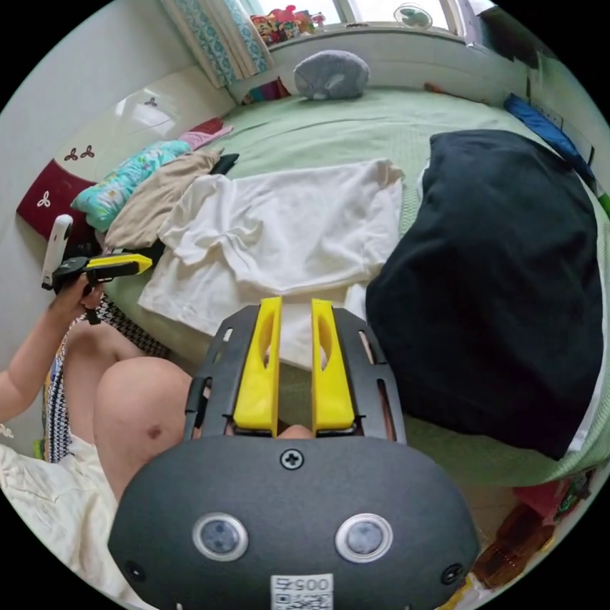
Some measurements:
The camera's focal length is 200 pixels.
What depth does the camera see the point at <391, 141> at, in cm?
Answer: Approximately 38.2 centimeters.
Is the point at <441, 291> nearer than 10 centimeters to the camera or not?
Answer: No.
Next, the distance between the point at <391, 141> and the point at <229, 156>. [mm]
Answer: Approximately 489 millimeters.
